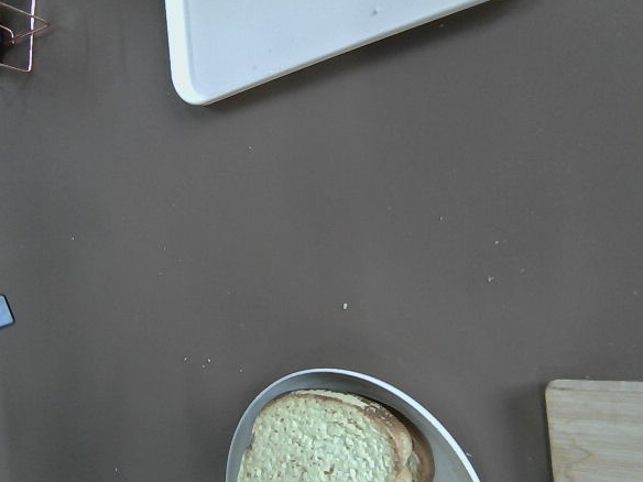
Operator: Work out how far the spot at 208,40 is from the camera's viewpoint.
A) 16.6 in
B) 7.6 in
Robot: A) 16.6 in
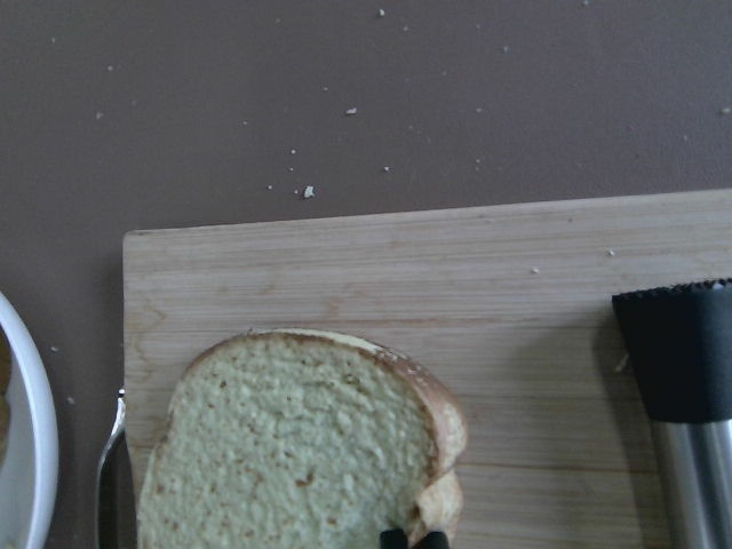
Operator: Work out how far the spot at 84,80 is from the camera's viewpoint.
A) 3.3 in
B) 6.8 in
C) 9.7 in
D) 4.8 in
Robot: C) 9.7 in
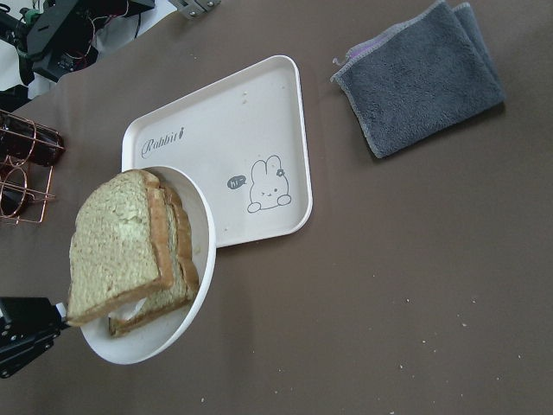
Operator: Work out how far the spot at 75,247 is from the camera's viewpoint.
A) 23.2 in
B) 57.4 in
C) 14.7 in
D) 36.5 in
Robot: C) 14.7 in
